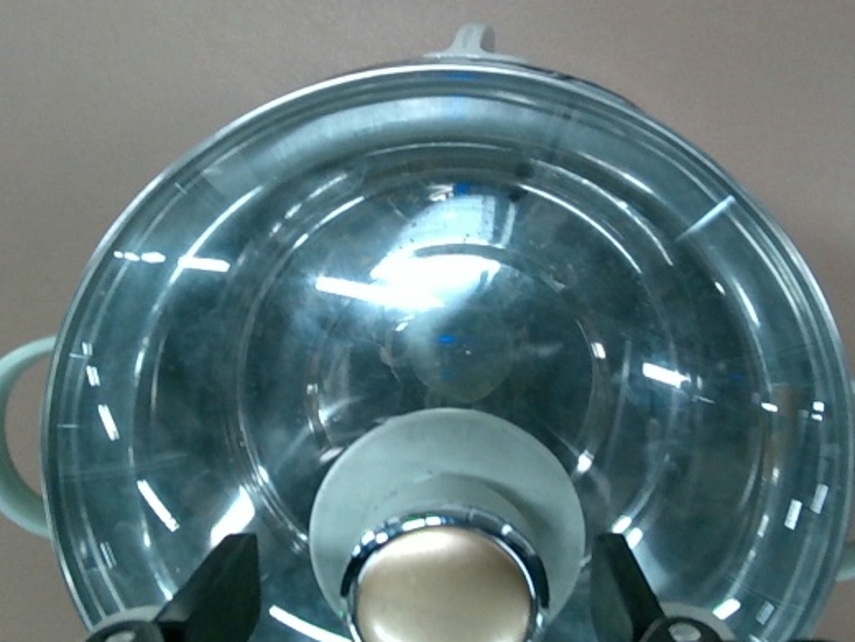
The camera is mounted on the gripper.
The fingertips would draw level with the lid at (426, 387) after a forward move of 4.5 cm.
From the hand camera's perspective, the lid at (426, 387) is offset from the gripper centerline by 3.4 cm up.
